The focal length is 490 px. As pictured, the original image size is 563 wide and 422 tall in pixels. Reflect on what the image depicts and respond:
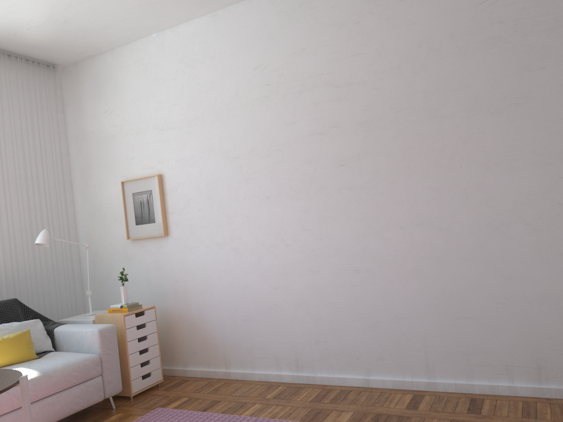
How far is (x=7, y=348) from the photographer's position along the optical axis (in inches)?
124

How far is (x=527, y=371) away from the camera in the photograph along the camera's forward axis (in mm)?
2906

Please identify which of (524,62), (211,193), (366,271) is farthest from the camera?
(211,193)

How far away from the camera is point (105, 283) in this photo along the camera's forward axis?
178 inches

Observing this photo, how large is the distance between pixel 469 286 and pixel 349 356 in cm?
96

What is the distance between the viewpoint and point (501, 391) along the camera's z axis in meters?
2.96

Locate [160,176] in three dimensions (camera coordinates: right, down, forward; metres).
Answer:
(-1.03, -0.36, 4.14)

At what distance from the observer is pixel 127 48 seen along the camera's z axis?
4278 millimetres

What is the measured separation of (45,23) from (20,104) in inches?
32.7

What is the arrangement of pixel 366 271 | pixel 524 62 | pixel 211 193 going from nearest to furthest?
pixel 524 62, pixel 366 271, pixel 211 193

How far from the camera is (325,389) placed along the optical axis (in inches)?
134

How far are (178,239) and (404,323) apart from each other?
77.4 inches

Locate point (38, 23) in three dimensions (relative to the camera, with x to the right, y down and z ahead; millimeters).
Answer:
(-1851, -1493, 3718)

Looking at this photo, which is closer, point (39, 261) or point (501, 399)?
point (501, 399)

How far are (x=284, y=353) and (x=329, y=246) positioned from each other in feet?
2.95

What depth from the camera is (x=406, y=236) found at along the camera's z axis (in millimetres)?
3208

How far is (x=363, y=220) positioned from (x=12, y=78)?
3208 millimetres

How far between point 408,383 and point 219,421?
1252mm

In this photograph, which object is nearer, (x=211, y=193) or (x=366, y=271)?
(x=366, y=271)

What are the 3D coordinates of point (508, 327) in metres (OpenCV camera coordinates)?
(1.37, 0.65, 2.95)

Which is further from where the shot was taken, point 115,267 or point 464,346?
point 115,267

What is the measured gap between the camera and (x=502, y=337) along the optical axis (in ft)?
9.72

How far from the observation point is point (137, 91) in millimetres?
4245
